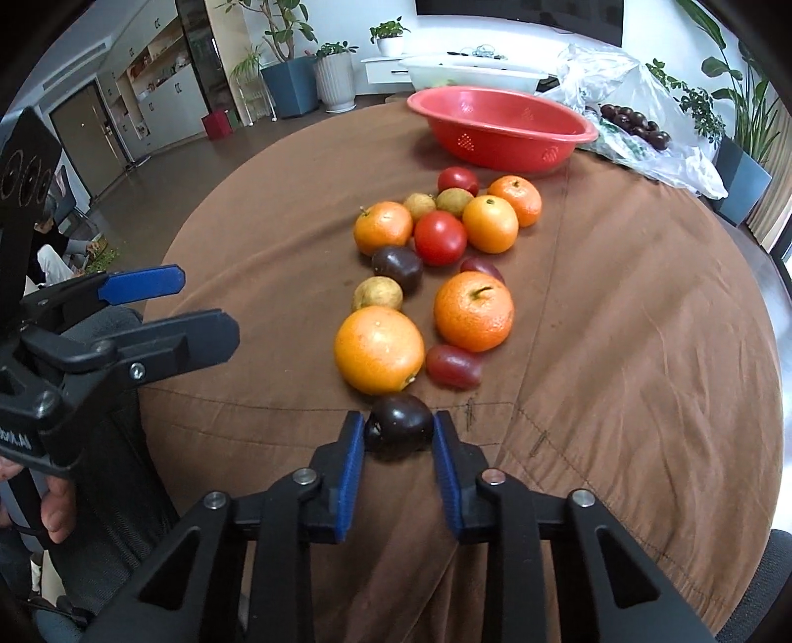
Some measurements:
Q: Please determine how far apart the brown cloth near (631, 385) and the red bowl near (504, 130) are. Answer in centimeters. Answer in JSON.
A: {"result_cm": 19.5}
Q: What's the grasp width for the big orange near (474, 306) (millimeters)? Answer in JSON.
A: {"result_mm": 38}
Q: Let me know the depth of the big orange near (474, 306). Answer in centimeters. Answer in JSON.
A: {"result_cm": 13.0}
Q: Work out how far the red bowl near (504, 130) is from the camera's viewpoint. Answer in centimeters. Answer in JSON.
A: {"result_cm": 17.7}
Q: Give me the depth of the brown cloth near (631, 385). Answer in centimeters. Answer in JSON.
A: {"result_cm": 12.7}
